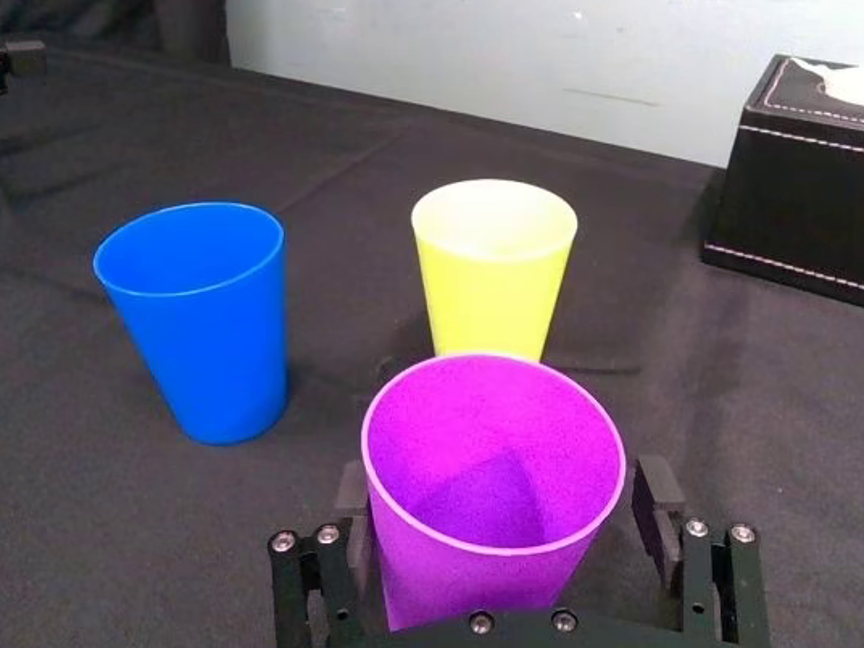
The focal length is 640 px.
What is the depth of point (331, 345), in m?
0.31
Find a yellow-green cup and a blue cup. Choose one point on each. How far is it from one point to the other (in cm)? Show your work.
Yellow-green cup: at (494, 237), depth ≈ 27.9 cm
Blue cup: at (192, 273), depth ≈ 26.1 cm
Gap across the image ≈ 12.6 cm
Depth gap = 27.9 - 26.1 = 1.8 cm
Straight-line distance = √(gap across the image² + depth gap²) = √(12.6² + 1.8²) = 12.7 cm
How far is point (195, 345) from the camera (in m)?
0.22
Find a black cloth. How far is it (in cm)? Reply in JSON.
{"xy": [808, 418], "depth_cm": 27.6}
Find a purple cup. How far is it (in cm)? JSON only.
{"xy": [497, 466], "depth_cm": 18.6}
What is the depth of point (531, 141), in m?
0.53
